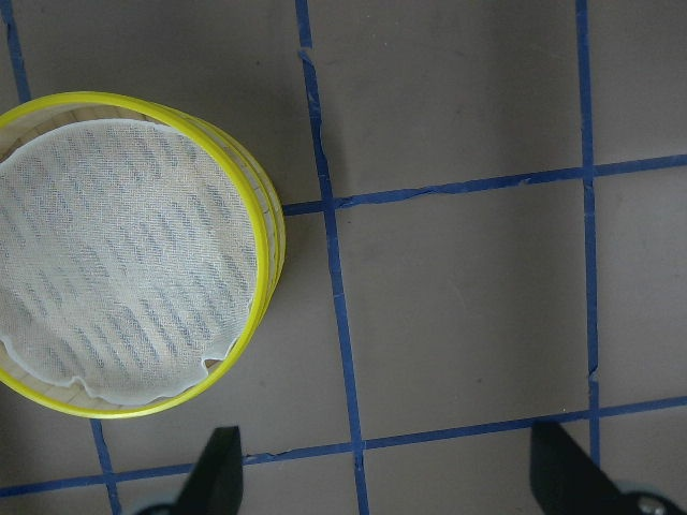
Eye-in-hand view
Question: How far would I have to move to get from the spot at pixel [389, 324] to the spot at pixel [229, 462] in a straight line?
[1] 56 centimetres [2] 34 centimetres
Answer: [2] 34 centimetres

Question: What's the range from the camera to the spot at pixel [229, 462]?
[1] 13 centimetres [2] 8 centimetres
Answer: [1] 13 centimetres

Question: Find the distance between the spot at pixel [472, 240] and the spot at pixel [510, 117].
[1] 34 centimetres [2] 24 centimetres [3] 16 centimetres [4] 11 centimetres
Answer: [4] 11 centimetres

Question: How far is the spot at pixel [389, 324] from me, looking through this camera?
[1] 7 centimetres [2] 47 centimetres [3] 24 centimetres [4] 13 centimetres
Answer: [2] 47 centimetres

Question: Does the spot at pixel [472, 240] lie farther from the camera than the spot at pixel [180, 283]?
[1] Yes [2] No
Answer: [1] Yes

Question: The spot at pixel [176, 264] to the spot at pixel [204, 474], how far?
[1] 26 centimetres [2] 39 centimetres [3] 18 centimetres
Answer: [1] 26 centimetres

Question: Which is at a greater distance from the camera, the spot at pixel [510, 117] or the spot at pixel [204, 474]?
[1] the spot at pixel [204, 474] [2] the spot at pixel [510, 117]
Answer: [2] the spot at pixel [510, 117]

